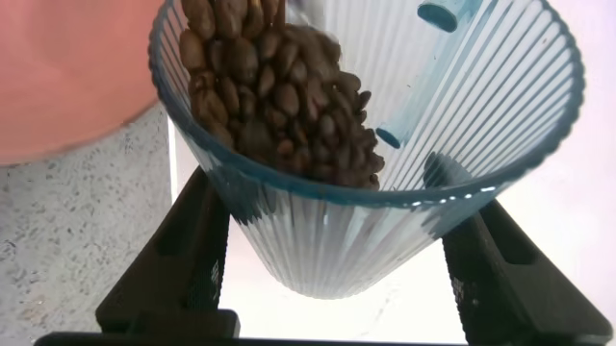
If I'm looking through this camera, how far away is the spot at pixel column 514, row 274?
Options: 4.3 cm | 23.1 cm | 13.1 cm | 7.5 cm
7.5 cm
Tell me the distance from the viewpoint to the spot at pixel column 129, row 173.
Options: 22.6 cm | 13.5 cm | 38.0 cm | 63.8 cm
22.6 cm
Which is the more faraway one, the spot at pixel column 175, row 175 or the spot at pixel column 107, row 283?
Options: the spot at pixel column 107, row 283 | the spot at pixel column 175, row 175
the spot at pixel column 175, row 175
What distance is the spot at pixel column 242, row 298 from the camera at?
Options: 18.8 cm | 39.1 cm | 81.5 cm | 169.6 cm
39.1 cm
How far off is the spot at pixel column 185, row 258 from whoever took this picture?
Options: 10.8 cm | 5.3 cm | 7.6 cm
7.6 cm
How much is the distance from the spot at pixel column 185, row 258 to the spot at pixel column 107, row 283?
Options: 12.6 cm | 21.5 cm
21.5 cm
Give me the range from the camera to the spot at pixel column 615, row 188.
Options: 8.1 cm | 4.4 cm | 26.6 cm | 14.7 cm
26.6 cm
